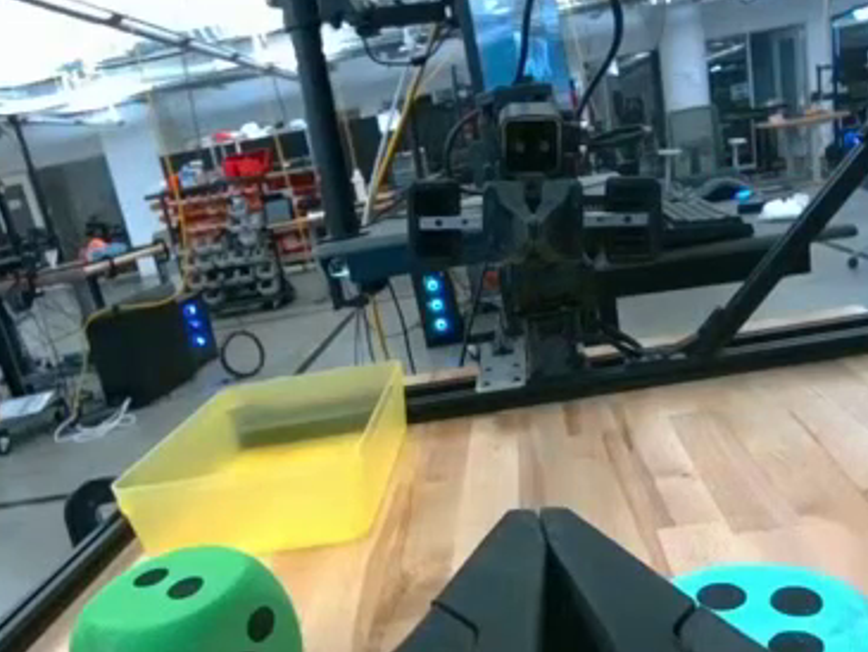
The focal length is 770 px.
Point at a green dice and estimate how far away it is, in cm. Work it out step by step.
Location: (186, 634)
Opposite edges: (77, 623), (296, 623)
Apparent size = 296 - 77 = 219 px
Real size ~ 9.7 cm
Distance from the camera = focal length * real size / apparent size = 770 * 9.7 / 219 = 34.1 cm
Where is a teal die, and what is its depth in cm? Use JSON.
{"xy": [793, 607], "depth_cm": 26.2}
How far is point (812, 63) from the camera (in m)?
4.41
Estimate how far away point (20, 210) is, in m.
4.92
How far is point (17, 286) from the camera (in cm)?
451.3
